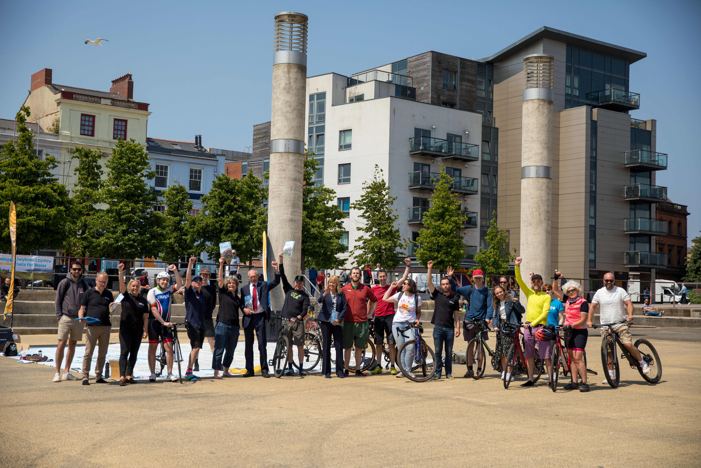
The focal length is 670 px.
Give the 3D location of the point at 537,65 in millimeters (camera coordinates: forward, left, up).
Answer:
(27297, -7658, 6913)

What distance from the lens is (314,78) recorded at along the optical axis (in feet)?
194

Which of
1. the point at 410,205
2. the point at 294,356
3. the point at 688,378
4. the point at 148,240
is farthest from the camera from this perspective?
the point at 410,205

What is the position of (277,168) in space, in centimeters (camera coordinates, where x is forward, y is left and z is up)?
(1923, 212, 189)

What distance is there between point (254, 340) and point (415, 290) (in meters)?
7.54

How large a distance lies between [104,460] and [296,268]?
42.7 feet

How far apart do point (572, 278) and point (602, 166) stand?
47.5 feet

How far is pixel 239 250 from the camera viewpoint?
42094 millimetres

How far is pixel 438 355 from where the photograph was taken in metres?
12.5

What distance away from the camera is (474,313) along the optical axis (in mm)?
12633

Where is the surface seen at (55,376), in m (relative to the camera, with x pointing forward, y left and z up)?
(11.45, 5.07, -2.45)

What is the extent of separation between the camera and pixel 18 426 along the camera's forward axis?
759 centimetres

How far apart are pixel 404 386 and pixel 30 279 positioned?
18.2 metres

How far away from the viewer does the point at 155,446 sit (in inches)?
267

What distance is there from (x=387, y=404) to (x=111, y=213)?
33376 millimetres

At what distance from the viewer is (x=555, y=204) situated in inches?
2335

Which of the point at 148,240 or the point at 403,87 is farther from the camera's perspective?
the point at 403,87

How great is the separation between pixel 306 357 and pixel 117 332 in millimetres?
10460

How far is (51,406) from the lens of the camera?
8969 millimetres

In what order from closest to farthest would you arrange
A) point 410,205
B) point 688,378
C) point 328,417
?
point 328,417
point 688,378
point 410,205

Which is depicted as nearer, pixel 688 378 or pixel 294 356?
pixel 688 378

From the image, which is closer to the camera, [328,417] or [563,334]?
[328,417]

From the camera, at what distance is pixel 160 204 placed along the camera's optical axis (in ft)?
143
